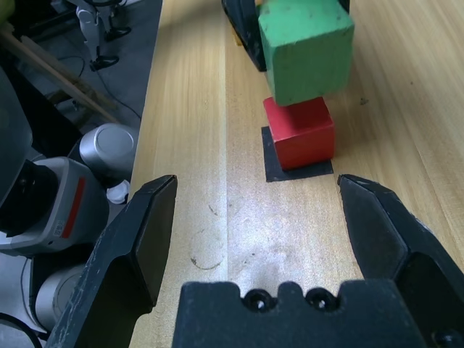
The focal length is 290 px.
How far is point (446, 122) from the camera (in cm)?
20.1
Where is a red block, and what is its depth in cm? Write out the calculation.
Location: (299, 132)
Endpoints: (271, 135), (332, 120)
Size in pixels = sqrt((332 - 271)^2 + (135 - 120)^2) = 63 px
Physical size ≈ 4.0 cm
Depth = focal length * physical size / size in pixels = 290 * 4.0 / 63 = 18.4 cm
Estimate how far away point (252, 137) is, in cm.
24.4
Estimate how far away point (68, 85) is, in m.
1.240
